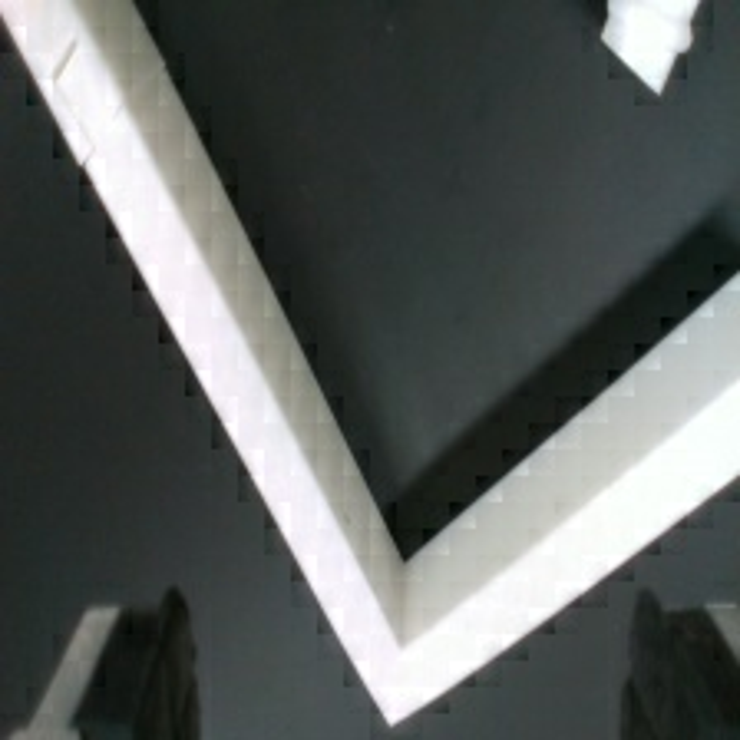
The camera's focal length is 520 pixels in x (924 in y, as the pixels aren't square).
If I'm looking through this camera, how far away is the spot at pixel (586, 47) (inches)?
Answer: 6.8 in
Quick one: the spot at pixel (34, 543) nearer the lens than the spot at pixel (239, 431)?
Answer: no
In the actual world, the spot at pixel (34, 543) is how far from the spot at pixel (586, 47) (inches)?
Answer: 10.6 in
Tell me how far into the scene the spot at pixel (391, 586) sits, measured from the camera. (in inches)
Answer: 8.6 in
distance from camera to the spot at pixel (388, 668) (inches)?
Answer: 8.5 in
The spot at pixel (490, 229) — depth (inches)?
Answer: 7.5 in
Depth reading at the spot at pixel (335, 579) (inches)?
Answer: 8.0 in
